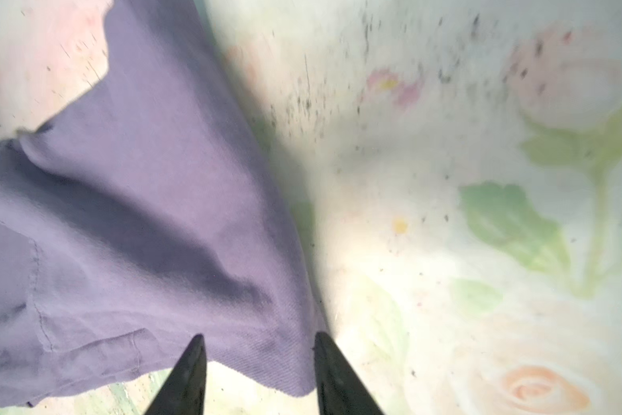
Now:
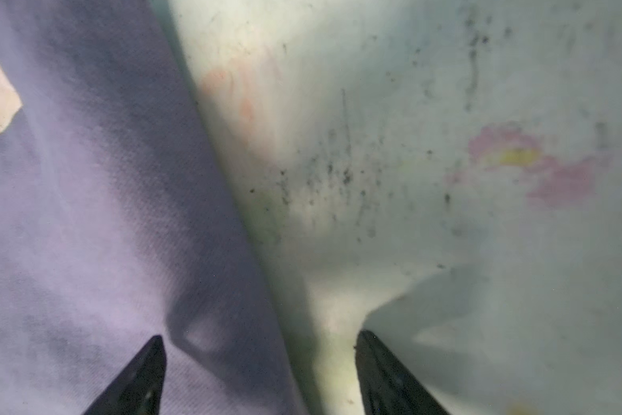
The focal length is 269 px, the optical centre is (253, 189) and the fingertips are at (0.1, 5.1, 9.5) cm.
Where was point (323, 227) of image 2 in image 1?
[295, 136]
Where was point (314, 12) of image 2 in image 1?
[289, 15]
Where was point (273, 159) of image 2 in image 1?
[266, 98]
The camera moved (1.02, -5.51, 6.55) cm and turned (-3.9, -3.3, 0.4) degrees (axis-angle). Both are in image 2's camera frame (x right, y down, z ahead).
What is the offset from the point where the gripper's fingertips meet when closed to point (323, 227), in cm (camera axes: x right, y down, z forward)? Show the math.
Same point in image 1: (295, 136)
Lens distortion: small
With the camera's turn undone = (295, 136) rotated by (3.9, 3.3, -0.4) degrees = (311, 116)
Shift in y = 116 − 227 = -111 px
Pixels from centre = 116 − 189 = -73 px
Depth = (focal length × move down − pixels from centre × move ahead) / shift = (269 × (-5.51) − (-73) × 6.55) / (-111) = (-1482.19 − (-478.15)) / (-111) = -1004.04 / (-111) = 9.0 cm
Right of the camera = (x − centre x) × depth / focal length = (323 − 253) × 9.0 / 269 = 2.3 cm
Down from the camera = (y − centre y) × depth / focal length = (227 − 189) × 9.0 / 269 = 1.3 cm
From the fingertips = (right, down, depth) − fingertips = (2.3, 1.3, 9.0) − (0.1, 5.1, 9.5) = (2.2, -3.8, -0.5) cm
Is that point where the fingertips would close? no
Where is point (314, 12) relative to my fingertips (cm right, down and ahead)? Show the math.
Same point in image 1: (289, 15)
Lens distortion: small, but non-square pixels can throw off triangulation
Depth by eye ≈ 8.8 cm
Right of the camera ≈ 2.0 cm
Down from the camera ≈ -5.4 cm
From the fingertips = (right, down, depth) − fingertips = (2.0, -5.4, 8.8) − (0.1, 5.1, 9.5) = (1.9, -10.5, -0.7) cm
Is that point where the fingertips would close? no
